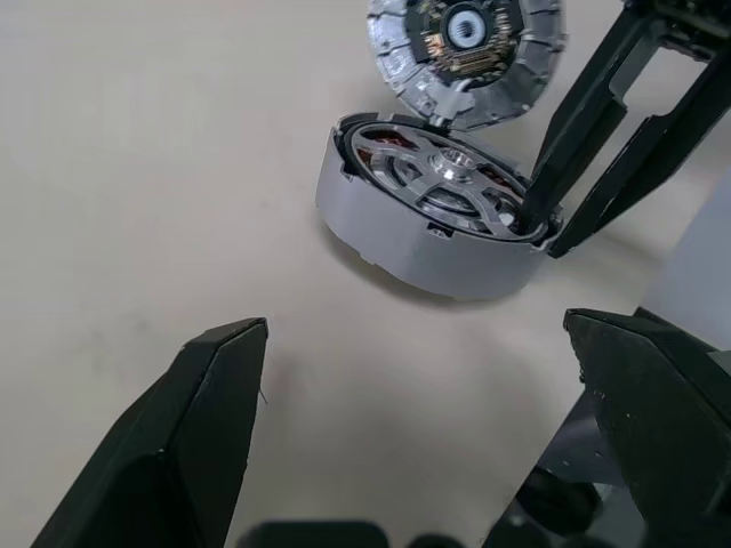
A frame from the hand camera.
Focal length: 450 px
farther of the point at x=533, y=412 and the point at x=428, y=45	the point at x=428, y=45
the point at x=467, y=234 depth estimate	14.3 centimetres
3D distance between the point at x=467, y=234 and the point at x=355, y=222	3.7 centimetres
